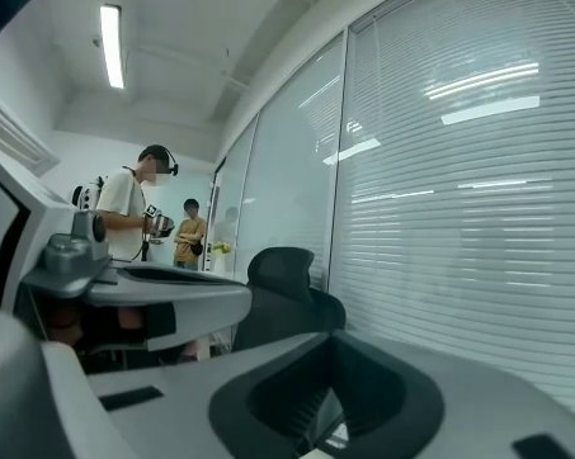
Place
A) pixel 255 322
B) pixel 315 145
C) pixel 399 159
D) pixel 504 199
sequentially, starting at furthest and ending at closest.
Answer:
pixel 315 145 > pixel 255 322 > pixel 399 159 > pixel 504 199

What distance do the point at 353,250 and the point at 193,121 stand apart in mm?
3979

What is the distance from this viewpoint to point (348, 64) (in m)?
0.708

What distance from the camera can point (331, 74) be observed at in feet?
2.637

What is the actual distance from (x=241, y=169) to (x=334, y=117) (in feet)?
4.182

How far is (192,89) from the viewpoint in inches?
104.70

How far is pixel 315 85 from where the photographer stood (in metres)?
0.926

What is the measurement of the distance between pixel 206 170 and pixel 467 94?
12.594 feet

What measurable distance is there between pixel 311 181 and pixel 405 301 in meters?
0.590

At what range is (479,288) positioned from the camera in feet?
0.815

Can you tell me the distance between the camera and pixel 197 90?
2.691 m

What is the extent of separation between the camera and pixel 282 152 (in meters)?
1.109

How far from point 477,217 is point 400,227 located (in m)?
0.189

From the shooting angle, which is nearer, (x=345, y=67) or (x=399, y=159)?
(x=399, y=159)

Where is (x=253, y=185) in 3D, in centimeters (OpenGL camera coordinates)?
(-26.1, 32.6, -144.6)

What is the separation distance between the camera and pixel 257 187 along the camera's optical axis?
1.375m

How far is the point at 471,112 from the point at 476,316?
1.558ft

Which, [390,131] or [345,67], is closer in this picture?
[390,131]

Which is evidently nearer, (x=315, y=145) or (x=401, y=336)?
(x=401, y=336)

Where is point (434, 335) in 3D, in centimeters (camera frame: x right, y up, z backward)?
(31.9, -24.1, -30.8)

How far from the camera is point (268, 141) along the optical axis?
1348mm

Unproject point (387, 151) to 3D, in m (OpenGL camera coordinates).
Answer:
(0.285, 0.237, -0.490)

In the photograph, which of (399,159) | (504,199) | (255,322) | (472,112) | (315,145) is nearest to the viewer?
(504,199)
